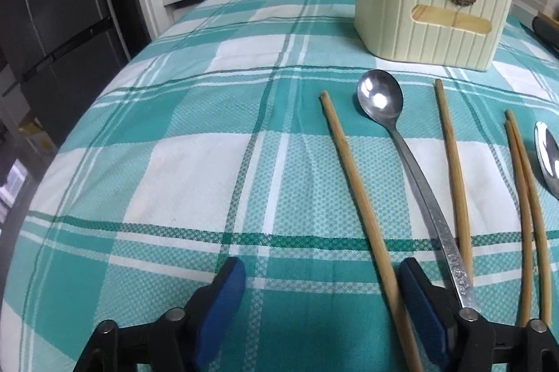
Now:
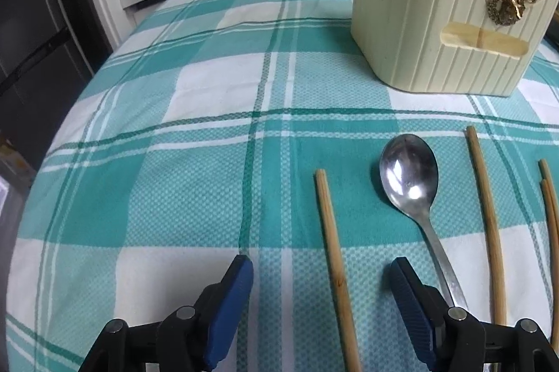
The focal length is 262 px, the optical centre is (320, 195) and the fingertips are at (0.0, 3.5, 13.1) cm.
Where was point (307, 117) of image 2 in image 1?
[312, 70]
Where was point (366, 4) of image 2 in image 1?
out of view
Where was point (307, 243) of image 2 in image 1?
[301, 131]
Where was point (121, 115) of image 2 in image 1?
[169, 71]
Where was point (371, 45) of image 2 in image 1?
[365, 29]
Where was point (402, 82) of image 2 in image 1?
[386, 52]
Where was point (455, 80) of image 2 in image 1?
[429, 52]
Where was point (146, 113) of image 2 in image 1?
[191, 69]
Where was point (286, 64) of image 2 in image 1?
[302, 42]
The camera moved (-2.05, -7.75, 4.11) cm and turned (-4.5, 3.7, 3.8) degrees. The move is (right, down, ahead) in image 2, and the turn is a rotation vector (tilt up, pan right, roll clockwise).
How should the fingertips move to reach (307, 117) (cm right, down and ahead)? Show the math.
Match in image 1: (312, 70)
Lens distortion: too large to triangulate
Estimated depth ≈ 16.5 cm
Right of the camera = (x − centre x) × depth / focal length = (307 − 320) × 16.5 / 262 = -0.8 cm
Down from the camera = (y − centre y) × depth / focal length = (117 − 195) × 16.5 / 262 = -4.9 cm
From the fingertips = (right, down, depth) − fingertips = (-0.8, -4.9, 16.5) − (0.0, 3.5, 13.1) = (-0.8, -8.4, 3.4) cm
Would the fingertips close on that exact spot? no
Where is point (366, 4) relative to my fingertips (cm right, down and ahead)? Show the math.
Match in image 1: out of view, so can't triangulate
Estimated depth ≈ 16.8 cm
Right of the camera ≈ 3.8 cm
Down from the camera ≈ -15.5 cm
From the fingertips = (right, down, depth) − fingertips = (3.8, -15.5, 16.8) − (0.0, 3.5, 13.1) = (3.8, -19.0, 3.7) cm
Would the fingertips close on that exact spot? no
